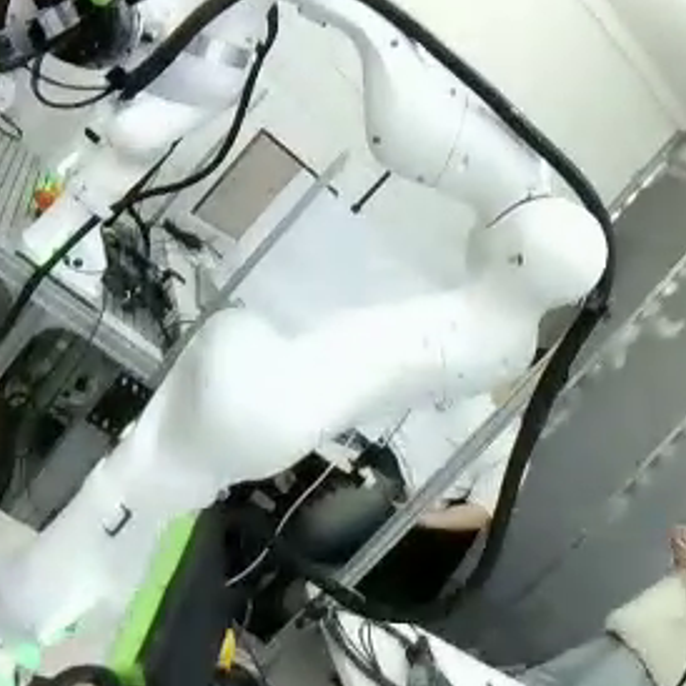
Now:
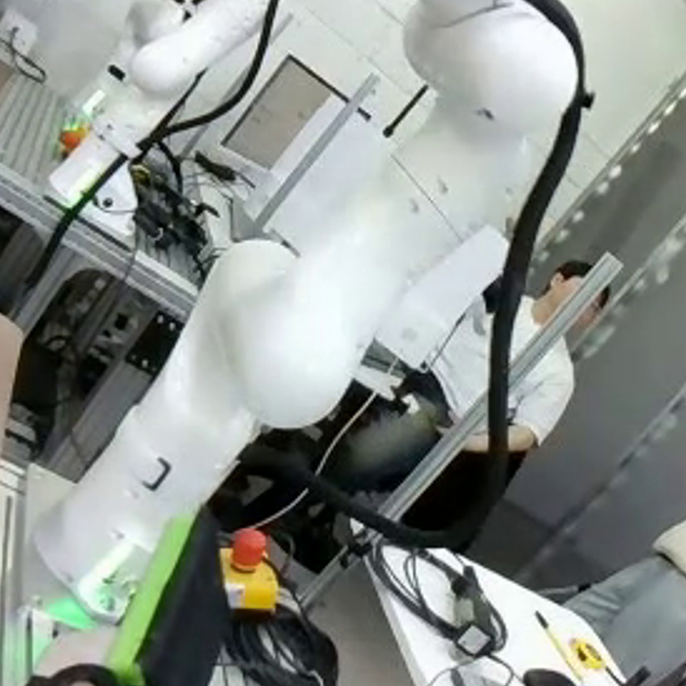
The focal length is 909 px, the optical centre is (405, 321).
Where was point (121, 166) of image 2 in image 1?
[93, 227]
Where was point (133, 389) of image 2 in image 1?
[93, 448]
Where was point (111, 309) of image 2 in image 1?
[72, 370]
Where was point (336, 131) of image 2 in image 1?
[305, 206]
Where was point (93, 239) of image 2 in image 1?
[62, 297]
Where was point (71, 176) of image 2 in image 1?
[44, 234]
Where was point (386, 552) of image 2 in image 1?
[342, 617]
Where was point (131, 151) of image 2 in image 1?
[104, 213]
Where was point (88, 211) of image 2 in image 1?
[59, 270]
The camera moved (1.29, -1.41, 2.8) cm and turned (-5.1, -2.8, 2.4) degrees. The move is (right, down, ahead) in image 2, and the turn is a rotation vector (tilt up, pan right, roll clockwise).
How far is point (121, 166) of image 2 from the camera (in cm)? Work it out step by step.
Same point in image 1: (93, 227)
Lens distortion: too large to triangulate
Estimated depth ~ 184.2 cm
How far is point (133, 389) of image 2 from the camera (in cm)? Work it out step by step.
Same point in image 1: (93, 448)
Lens distortion: too large to triangulate
Estimated depth ~ 207.5 cm
